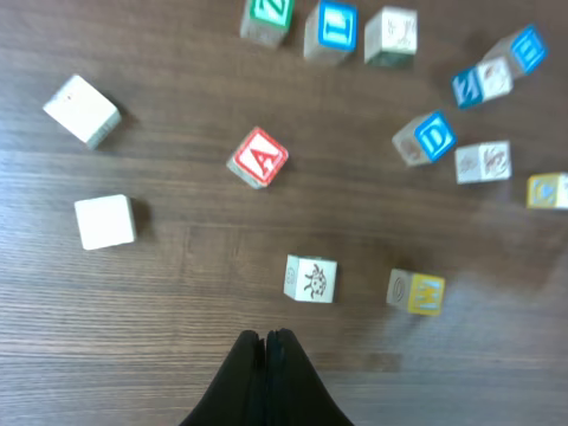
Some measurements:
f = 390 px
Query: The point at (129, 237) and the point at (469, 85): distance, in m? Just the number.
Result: 0.297
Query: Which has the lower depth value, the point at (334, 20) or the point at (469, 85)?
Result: point at (334, 20)
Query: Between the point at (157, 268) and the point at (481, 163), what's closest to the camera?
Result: point at (157, 268)
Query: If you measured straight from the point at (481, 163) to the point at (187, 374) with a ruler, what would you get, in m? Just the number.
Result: 0.284
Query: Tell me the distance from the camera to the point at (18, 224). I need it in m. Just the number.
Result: 0.249
